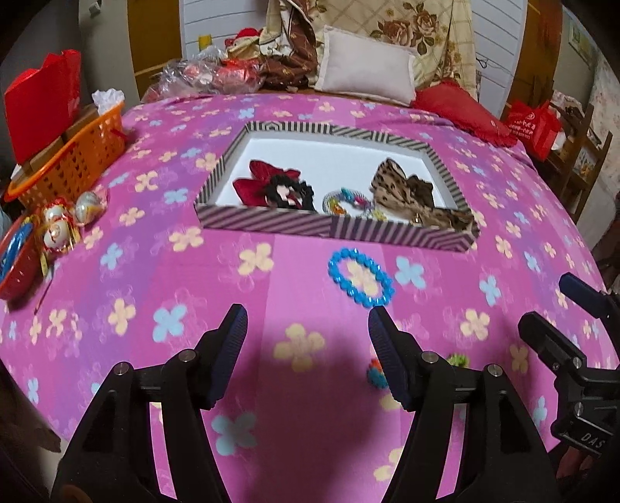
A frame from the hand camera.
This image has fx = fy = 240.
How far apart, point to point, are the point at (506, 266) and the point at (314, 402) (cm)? 30.4 centimeters
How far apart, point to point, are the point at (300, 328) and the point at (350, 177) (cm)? 22.9 centimeters
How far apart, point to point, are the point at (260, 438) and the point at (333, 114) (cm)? 59.9 centimeters
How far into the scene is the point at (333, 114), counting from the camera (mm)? 497 millimeters
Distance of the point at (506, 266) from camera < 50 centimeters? Yes
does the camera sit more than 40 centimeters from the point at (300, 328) No
